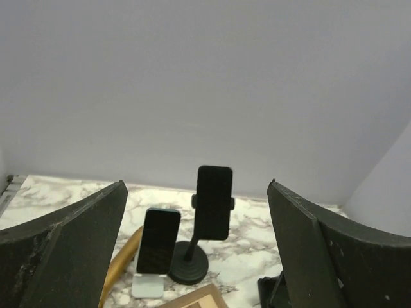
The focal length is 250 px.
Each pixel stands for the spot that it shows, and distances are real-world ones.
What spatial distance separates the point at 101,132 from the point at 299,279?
2.197ft

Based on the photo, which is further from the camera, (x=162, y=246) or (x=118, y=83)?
(x=118, y=83)

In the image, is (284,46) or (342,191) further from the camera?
(342,191)

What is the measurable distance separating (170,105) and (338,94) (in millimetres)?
491

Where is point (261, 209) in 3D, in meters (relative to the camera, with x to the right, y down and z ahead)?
(0.185, 0.178, 0.867)

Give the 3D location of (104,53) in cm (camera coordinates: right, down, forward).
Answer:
(-23.4, -23.5, 56.7)

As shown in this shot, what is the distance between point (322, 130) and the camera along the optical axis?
31.51 inches

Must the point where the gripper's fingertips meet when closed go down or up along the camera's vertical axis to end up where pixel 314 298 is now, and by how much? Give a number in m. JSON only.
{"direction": "down", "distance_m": 0.031}

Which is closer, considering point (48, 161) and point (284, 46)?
point (284, 46)

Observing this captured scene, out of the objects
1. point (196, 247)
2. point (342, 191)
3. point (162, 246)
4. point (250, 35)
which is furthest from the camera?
point (342, 191)

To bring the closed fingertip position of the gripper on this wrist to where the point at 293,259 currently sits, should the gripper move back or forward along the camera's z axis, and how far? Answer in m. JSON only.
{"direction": "back", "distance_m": 0.042}

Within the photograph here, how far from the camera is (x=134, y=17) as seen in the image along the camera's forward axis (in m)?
0.54

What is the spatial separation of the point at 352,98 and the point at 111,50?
2.247ft

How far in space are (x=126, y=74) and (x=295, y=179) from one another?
0.66m

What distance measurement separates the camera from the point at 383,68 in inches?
27.90

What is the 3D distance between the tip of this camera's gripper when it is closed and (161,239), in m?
0.40

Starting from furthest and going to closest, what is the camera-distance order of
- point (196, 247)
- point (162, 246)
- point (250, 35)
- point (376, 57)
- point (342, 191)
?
point (342, 191) → point (376, 57) → point (196, 247) → point (250, 35) → point (162, 246)

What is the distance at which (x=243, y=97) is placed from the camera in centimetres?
68.9

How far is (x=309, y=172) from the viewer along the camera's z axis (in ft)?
2.95

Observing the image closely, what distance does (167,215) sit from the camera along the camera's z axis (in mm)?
496

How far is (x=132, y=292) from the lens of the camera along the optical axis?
511mm

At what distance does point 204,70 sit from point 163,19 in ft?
0.49

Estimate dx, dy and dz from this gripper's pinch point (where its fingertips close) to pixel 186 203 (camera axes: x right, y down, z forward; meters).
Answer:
(-0.060, 0.125, 0.637)

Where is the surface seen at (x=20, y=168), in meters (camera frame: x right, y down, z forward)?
(-0.520, 0.032, 0.693)

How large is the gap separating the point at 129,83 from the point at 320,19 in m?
0.49

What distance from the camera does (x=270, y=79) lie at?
67.1 centimetres

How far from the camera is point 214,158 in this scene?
0.79 metres
